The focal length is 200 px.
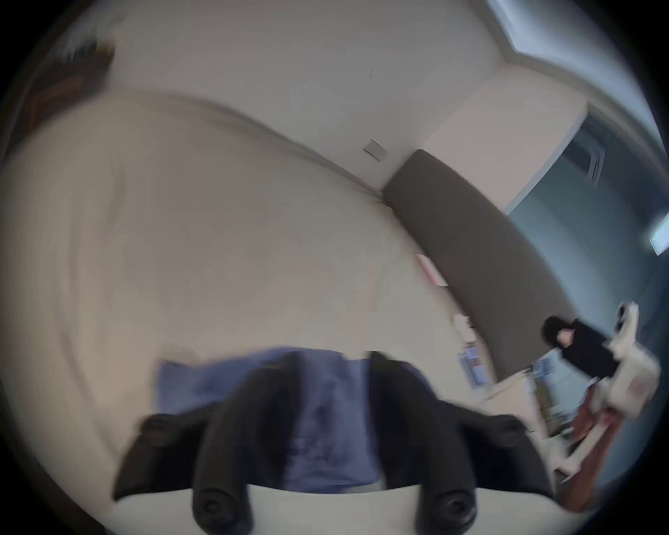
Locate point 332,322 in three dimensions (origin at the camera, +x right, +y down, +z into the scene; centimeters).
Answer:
(-0.4, 9.7, 34.9)

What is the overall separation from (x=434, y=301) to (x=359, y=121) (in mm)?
1170

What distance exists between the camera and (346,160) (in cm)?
126.5

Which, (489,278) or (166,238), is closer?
(166,238)

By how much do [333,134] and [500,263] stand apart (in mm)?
1223

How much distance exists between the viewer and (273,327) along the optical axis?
0.273 metres

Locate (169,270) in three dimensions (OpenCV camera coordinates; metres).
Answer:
(-0.233, 0.004, 0.217)

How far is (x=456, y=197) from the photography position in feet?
3.188

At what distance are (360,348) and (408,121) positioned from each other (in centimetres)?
149.5

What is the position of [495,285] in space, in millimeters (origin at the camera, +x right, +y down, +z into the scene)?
(765, 80, 739)

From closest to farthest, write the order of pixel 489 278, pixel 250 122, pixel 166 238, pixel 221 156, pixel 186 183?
pixel 166 238
pixel 186 183
pixel 221 156
pixel 489 278
pixel 250 122

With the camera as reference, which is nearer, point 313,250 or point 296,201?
point 313,250

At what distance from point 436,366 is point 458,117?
5.483 ft

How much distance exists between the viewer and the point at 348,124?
1065 millimetres

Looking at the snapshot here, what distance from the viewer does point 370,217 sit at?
91.0 cm

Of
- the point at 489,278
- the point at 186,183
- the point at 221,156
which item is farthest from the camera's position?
the point at 489,278

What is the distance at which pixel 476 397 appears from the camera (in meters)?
0.443

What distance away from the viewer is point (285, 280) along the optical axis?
34.7 centimetres

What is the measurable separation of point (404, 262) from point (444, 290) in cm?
30.9

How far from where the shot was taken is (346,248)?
1.832 ft

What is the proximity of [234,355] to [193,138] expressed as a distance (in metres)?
0.676

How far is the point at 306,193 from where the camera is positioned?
65.5 cm
